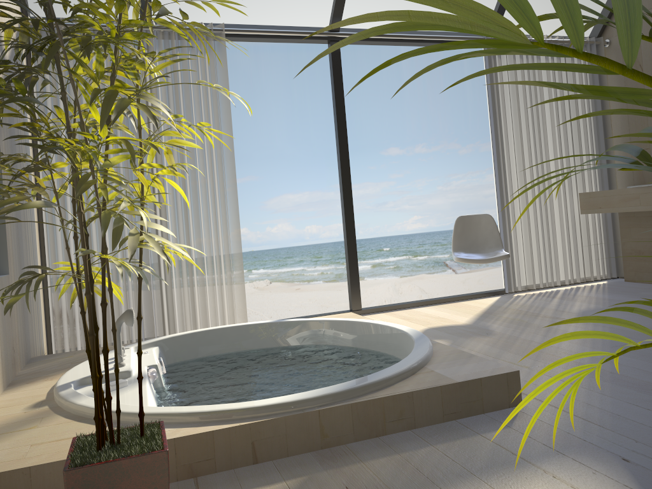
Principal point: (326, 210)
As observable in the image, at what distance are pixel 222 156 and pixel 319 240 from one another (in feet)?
36.0

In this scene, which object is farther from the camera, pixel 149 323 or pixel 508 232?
pixel 508 232

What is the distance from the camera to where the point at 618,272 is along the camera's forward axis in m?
4.84

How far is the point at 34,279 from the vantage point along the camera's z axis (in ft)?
10.6

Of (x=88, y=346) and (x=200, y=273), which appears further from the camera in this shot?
(x=200, y=273)

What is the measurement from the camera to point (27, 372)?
8.63ft

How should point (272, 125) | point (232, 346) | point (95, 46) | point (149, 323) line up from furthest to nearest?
1. point (272, 125)
2. point (149, 323)
3. point (232, 346)
4. point (95, 46)

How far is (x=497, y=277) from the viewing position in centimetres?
1485

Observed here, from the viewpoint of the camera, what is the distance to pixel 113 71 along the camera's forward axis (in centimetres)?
129

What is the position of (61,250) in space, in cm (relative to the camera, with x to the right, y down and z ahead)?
(-163, 25, 347)

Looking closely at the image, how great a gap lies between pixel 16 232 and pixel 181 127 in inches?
73.6

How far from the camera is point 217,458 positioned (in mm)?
1664

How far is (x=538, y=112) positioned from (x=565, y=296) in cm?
149

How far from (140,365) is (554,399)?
1.51m

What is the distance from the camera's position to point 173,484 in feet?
5.28

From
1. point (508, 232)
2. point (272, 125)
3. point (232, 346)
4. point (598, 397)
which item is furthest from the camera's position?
point (272, 125)

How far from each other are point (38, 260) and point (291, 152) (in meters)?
11.4

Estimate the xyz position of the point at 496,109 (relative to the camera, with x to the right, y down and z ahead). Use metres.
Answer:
(1.36, -0.81, 4.49)

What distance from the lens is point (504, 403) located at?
1.99 meters

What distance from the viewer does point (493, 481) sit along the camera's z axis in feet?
4.84

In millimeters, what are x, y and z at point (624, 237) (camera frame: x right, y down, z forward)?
(2498, 222, 4719)

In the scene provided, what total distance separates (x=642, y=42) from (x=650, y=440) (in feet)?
12.9
